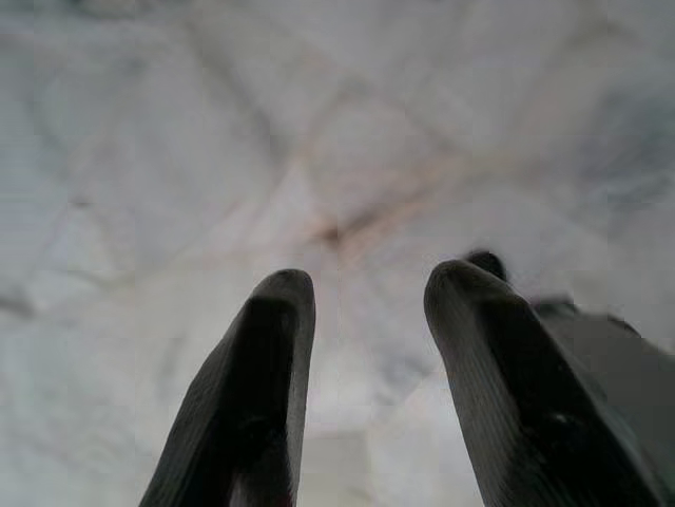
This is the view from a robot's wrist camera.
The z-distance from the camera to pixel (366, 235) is 27 in.
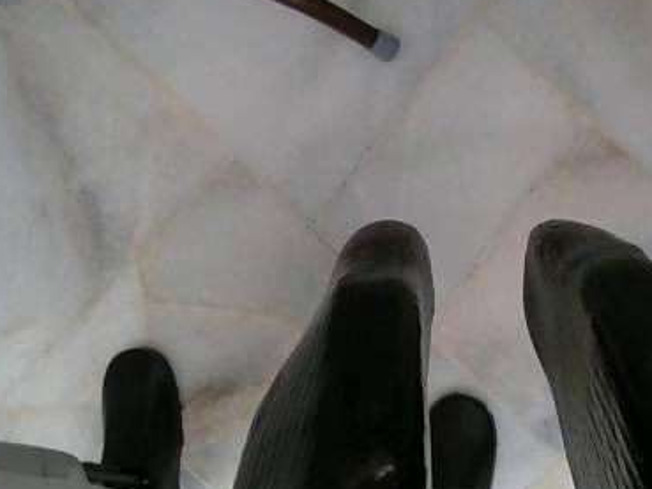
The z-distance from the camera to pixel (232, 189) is 28 in.
